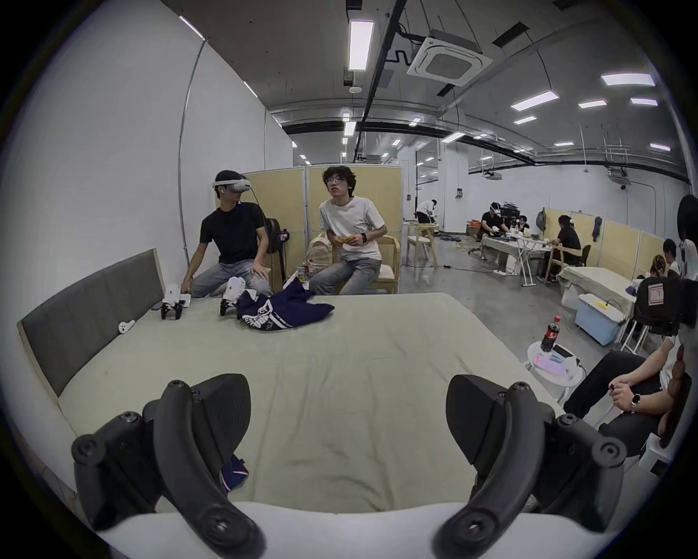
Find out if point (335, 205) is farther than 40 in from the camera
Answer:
Yes.
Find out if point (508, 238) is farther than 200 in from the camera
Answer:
No.
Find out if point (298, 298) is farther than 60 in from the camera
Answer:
No.
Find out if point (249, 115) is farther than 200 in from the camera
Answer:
No.
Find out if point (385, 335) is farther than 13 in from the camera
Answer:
Yes.
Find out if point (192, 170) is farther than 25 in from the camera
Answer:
Yes.
